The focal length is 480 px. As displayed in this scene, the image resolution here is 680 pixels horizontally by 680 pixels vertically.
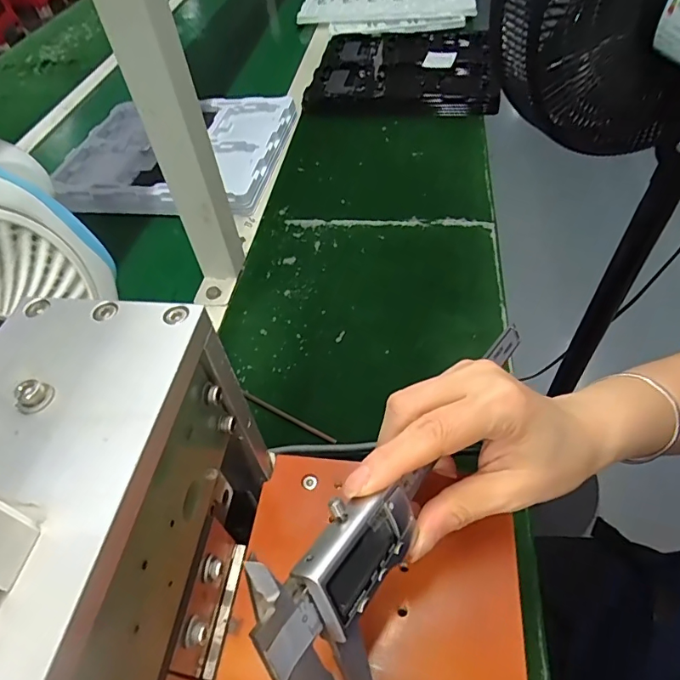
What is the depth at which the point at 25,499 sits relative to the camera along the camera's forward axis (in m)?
0.141

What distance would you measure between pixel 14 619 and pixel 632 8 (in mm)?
700

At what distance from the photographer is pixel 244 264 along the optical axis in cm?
57.0

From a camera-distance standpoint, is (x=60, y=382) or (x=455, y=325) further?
(x=455, y=325)

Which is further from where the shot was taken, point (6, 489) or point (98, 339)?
point (98, 339)

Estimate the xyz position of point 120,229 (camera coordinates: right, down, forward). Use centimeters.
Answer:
(-29.1, -14.6, 63.4)

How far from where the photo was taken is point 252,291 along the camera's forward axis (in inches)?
21.23

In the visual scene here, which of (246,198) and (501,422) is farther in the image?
(246,198)

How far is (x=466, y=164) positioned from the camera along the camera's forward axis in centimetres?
67.9

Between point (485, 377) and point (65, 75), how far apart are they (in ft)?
3.734

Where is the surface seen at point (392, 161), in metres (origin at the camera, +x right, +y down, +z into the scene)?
(0.076, -0.257, 0.692)

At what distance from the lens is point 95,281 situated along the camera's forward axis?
397 millimetres

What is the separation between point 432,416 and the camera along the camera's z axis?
204 millimetres

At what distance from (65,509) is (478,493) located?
0.164m

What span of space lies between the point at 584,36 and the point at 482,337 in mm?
306

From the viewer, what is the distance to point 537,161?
0.764 m

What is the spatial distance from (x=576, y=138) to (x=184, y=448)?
0.587 m

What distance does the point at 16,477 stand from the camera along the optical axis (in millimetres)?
146

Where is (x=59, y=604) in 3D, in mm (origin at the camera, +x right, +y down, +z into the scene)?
(-72, 68, 122)

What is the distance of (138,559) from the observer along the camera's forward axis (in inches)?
6.20

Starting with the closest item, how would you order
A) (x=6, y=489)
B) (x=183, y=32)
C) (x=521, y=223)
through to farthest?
(x=6, y=489) → (x=521, y=223) → (x=183, y=32)

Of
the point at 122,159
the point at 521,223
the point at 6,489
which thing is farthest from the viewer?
the point at 521,223

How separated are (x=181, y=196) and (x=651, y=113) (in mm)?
512
